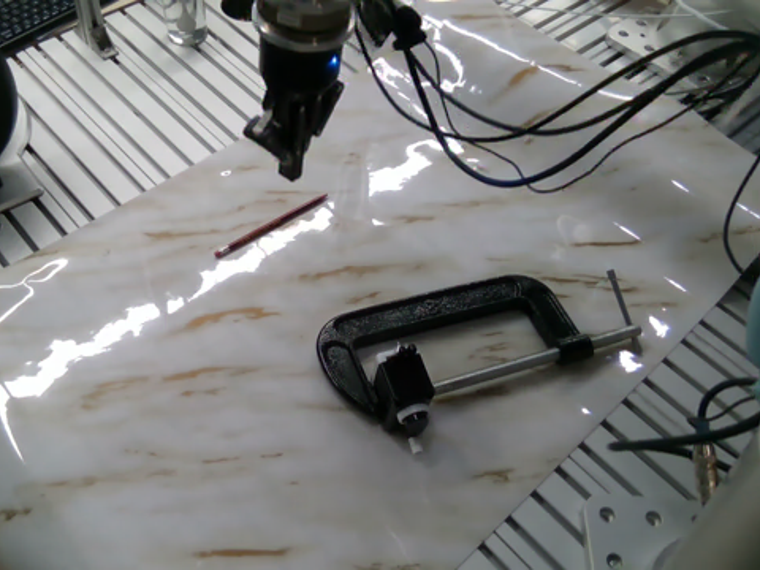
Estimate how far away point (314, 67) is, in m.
0.631
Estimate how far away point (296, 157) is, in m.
0.738
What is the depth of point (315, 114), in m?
0.709
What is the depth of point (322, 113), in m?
0.731
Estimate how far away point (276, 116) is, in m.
0.672
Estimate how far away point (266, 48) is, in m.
0.632
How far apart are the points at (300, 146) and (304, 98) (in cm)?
6.2
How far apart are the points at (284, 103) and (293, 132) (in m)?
0.041
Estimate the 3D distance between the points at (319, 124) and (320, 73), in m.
0.098
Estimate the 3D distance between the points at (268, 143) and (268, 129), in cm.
1.3
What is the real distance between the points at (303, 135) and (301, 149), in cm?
1.9
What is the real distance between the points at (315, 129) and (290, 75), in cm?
10.5
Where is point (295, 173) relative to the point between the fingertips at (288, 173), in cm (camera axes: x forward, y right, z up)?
-1.3, 0.7, -0.2
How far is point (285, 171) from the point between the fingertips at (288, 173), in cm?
2.1
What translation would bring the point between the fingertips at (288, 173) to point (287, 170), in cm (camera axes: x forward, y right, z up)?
-2.1, -0.1, 0.0
